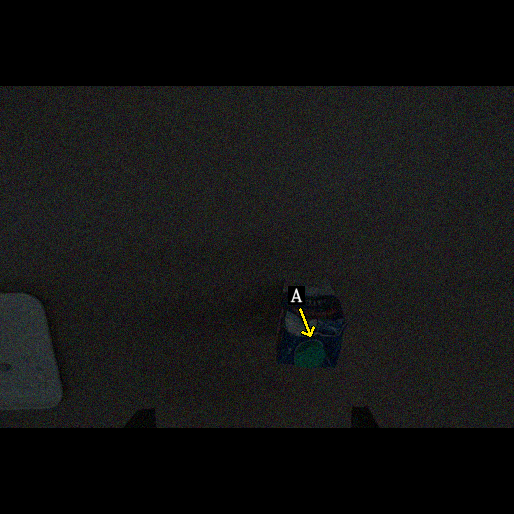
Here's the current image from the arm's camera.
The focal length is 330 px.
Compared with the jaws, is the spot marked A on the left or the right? Relative to the gripper, the spot marked A is on the right.
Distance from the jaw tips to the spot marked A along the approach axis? Moving straight along its axis, the tool tip reaches the level of the spot marked A after 18.1 cm.
